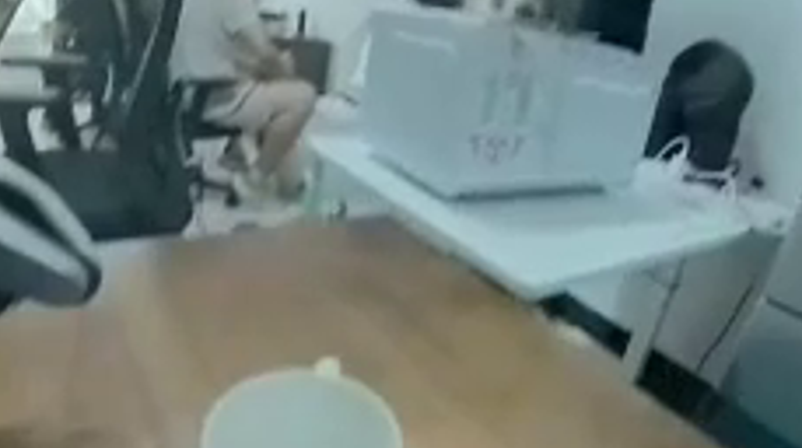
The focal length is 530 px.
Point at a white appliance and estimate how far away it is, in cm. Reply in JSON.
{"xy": [471, 103], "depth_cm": 69.8}
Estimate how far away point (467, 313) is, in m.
0.543
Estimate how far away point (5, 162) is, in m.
0.251
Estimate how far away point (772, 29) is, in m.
1.221
